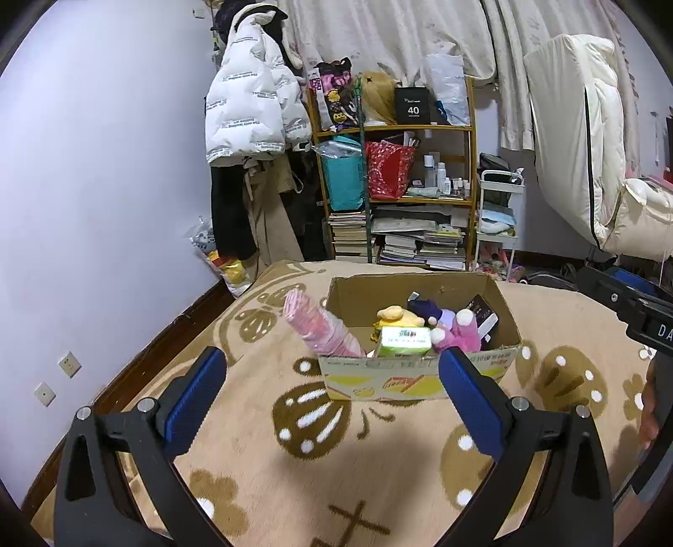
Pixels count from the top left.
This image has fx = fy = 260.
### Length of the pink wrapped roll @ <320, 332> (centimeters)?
9.3 centimeters

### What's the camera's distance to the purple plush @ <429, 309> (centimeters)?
34.5 centimeters

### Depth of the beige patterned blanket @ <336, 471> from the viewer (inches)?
9.7 inches

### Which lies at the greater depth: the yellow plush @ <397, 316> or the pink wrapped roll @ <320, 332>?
the yellow plush

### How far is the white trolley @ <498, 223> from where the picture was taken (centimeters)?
94.0 centimeters

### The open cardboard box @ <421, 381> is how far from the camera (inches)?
11.1 inches

